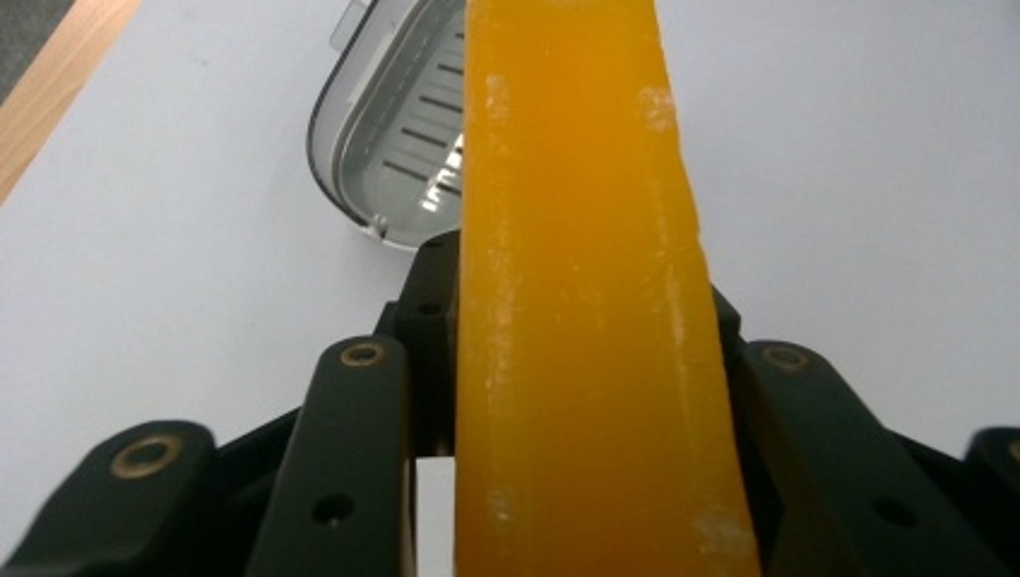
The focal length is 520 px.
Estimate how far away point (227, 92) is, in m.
0.271
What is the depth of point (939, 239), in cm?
22.5
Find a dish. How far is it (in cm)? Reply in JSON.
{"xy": [393, 133], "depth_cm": 22.5}
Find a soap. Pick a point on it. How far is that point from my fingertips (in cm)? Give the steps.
Where the fingertips would meet: at (533, 266), depth ≈ 10.8 cm
Soap: at (578, 299), depth ≈ 7.4 cm
Forward = object depth − fingertip depth = 7.4 − 10.8 = -3.4 cm
Right of the fingertips ≈ 0.5 cm
Down from the fingertips ≈ 0.6 cm
Distance = √(forward² + right² + down²) = √((-3.4)² + 0.5² + 0.6²) = 3.5 cm
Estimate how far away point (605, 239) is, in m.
0.077
